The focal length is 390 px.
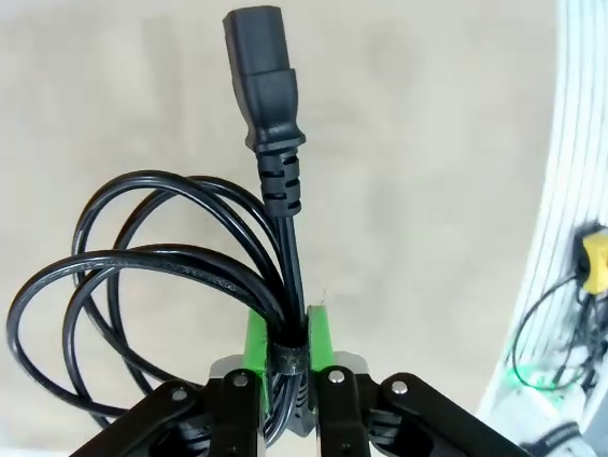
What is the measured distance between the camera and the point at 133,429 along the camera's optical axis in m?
0.082

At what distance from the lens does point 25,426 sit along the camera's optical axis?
0.922ft

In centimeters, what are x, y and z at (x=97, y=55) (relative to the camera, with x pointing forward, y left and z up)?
(19.0, 12.0, 10.1)

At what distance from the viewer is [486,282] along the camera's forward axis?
0.295 m

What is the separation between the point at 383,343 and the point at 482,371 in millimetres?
125

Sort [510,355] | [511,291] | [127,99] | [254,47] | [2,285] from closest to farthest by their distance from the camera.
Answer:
[254,47]
[127,99]
[2,285]
[511,291]
[510,355]

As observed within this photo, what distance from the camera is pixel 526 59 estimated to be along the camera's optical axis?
232 millimetres

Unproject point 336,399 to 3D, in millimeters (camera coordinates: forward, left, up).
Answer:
(95, -9, -45)

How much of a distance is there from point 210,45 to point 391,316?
22.7cm

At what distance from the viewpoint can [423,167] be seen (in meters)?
0.250

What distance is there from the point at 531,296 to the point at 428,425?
1.717ft

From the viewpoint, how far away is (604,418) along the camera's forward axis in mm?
583

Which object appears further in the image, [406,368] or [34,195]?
[406,368]

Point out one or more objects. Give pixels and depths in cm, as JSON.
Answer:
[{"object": "block connector", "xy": [264, 81], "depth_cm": 9.8}]

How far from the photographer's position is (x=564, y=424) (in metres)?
0.467

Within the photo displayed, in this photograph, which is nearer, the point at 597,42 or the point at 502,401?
the point at 597,42

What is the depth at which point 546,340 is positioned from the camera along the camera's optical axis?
0.556m

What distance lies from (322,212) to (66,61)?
188 mm
